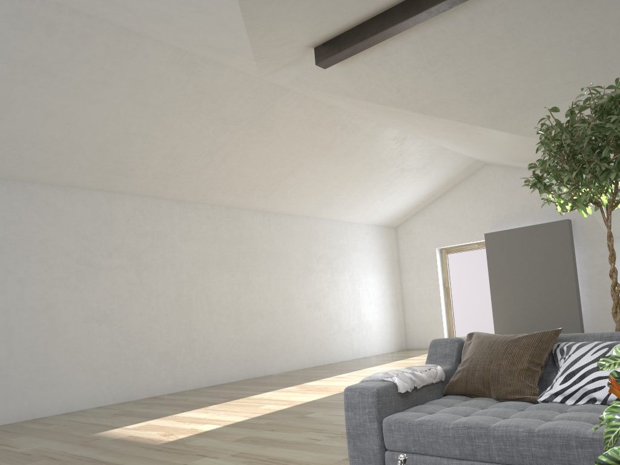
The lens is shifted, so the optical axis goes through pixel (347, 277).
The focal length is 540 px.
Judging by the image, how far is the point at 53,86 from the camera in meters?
5.27

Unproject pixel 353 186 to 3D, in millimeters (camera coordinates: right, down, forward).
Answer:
(109, -1624, 9597)

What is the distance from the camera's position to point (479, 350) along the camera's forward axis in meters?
2.76

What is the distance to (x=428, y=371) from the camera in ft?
9.09

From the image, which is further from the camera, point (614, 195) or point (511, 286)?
point (511, 286)

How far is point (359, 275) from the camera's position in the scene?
36.3 feet

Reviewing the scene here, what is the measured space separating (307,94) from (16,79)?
122 inches

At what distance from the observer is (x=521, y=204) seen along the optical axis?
34.2ft

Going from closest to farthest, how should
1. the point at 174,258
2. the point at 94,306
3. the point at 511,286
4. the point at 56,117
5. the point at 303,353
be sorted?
the point at 56,117 < the point at 94,306 < the point at 174,258 < the point at 303,353 < the point at 511,286

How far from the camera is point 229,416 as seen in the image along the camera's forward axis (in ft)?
16.9

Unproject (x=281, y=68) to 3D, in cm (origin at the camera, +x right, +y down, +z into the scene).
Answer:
(-74, -233, 602)

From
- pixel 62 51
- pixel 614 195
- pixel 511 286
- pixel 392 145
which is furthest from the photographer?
pixel 511 286

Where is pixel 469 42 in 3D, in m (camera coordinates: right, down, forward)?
(1.20, -2.30, 5.26)

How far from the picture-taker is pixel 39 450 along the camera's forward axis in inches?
170

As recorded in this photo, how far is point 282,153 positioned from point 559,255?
5277 millimetres

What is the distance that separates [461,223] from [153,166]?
6.50 meters

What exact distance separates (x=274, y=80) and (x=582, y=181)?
4357 mm

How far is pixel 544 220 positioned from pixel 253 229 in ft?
17.7

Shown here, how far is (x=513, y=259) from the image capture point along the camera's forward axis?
33.4 ft

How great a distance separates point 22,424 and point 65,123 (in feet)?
10.7

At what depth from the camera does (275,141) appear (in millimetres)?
7483

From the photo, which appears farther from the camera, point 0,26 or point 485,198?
point 485,198

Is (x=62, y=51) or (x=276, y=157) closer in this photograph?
(x=62, y=51)
